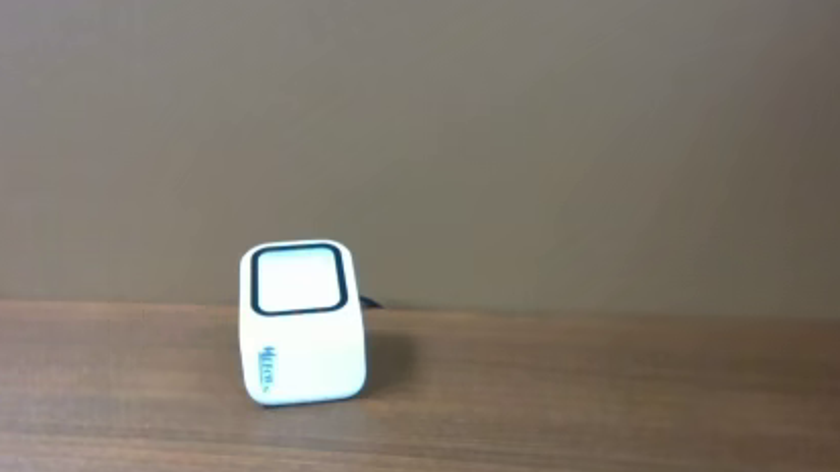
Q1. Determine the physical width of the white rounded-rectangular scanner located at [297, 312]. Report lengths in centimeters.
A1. Probably around 8.7 centimeters.

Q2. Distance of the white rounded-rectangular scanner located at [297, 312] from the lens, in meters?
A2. Looks like 0.487 meters.

